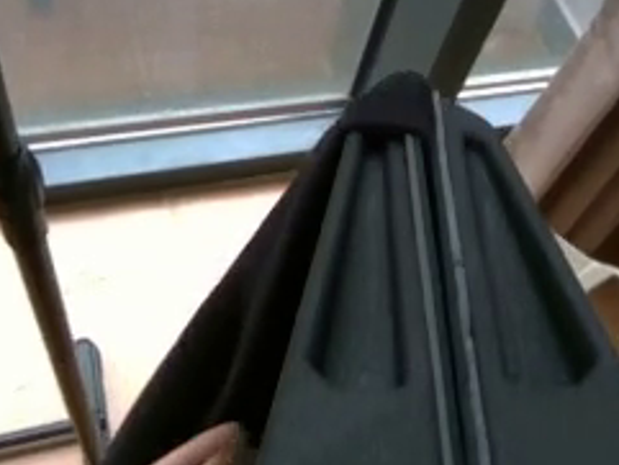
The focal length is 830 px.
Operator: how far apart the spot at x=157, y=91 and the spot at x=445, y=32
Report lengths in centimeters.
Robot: About 52.7 cm
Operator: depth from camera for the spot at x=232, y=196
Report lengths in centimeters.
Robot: About 147.3 cm
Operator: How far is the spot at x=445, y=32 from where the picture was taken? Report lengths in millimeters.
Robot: About 1088 mm
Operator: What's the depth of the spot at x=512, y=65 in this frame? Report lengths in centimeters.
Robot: About 146.5 cm
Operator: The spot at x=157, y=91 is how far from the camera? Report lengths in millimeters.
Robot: About 1387 mm
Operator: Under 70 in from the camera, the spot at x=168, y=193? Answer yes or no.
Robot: Yes
